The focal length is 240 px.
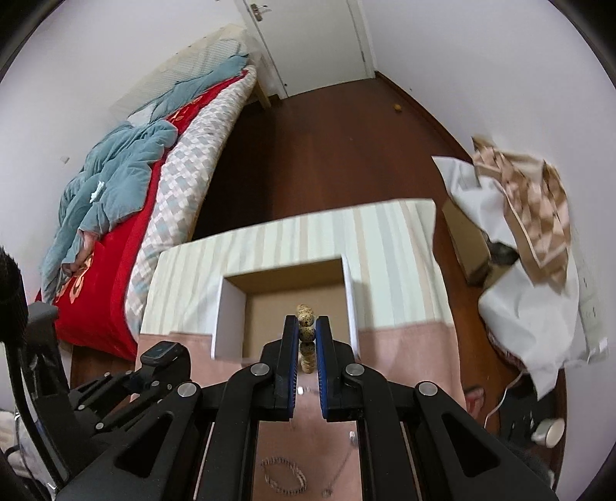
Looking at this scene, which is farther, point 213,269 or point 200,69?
point 200,69

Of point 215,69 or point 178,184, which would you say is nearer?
point 178,184

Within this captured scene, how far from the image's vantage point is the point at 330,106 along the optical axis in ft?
5.04

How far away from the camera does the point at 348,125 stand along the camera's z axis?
132.7 centimetres

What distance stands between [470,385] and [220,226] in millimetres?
1288

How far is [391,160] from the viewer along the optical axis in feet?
3.52

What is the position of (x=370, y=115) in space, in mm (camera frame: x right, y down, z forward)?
(433, -982, 1332)

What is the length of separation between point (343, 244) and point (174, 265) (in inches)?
14.90

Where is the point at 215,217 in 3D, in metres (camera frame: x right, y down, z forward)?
(-0.506, -0.249, 1.233)

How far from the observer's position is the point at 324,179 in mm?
1127

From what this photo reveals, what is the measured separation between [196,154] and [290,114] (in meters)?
1.23

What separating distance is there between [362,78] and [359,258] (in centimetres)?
223.7

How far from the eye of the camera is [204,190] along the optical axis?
2.244ft

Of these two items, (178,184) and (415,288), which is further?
(178,184)

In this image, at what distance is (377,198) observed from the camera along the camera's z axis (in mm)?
980

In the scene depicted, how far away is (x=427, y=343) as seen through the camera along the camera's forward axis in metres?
0.27

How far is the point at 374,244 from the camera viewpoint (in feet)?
1.20

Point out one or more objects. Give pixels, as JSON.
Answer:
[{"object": "bead bracelet", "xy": [306, 331]}]
